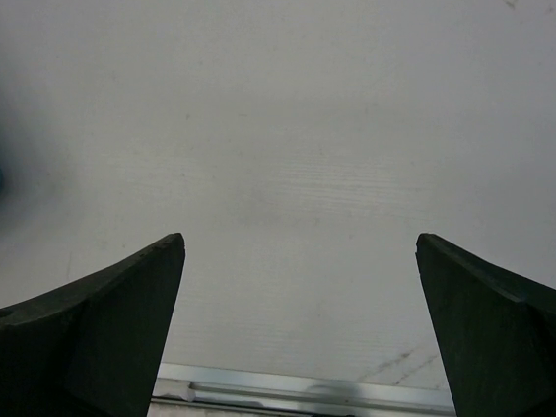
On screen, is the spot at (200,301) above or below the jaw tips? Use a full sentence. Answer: The spot at (200,301) appears below the jaw tips in the photo.
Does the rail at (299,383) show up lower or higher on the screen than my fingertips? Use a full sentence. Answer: The rail at (299,383) is lower in the picture.
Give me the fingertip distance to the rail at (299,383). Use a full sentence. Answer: The gap between the jaw tips and the rail at (299,383) is about 30.9 cm.
